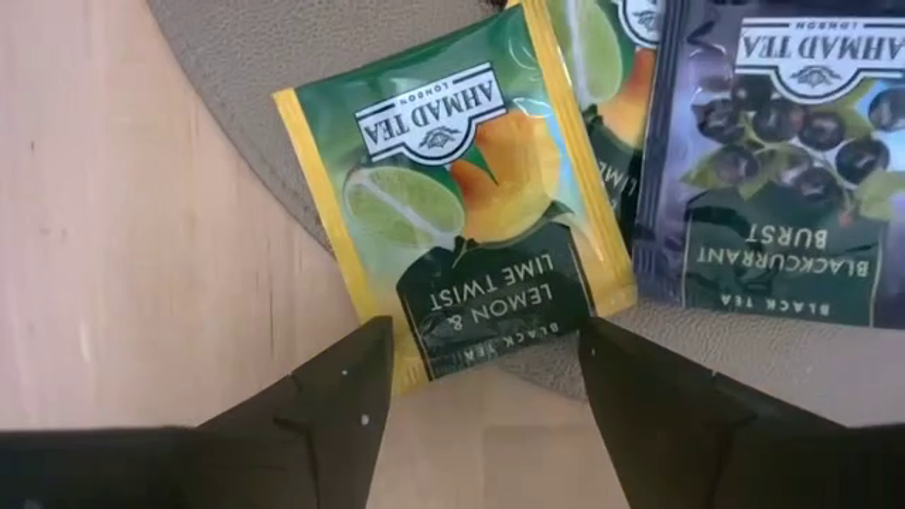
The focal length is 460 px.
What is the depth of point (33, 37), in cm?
11.0
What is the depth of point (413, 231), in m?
0.106
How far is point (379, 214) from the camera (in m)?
0.106
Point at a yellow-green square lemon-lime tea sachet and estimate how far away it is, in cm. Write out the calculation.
Position in the image: (439, 135)
Endpoints: (408, 50), (519, 348)
Size in the image = sqrt((519 - 408)^2 + (348 - 50)^2) = 318 px
Physical size: about 7.4 cm
Distance from the camera = focal length * physical size / size in the image = 460 * 7.4 / 318 = 10.7 cm
